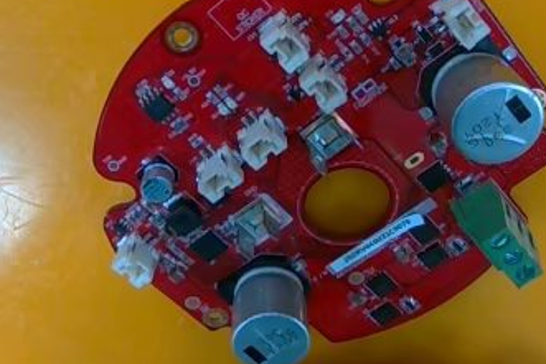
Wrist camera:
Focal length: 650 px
Which is it in the photo: is the circuit board located at (x=221, y=134) to the left or to the right of the silver cylinder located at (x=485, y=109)? Answer: left
The green connector block located at (x=485, y=214) is the target. Which way does the circuit board located at (x=221, y=134) have to move in the image to reach it, right or left? Answer: right
Which way does the green connector block located at (x=485, y=214) have to go in the picture to reach the circuit board located at (x=221, y=134)? Up or down? Answer: up
Hey, can you tell me if the silver cylinder is wider than 40 mm? Answer yes or no. Answer: no
Looking at the picture, is the green connector block located at (x=485, y=214) down or up from the silver cylinder? Just say which. Answer: down
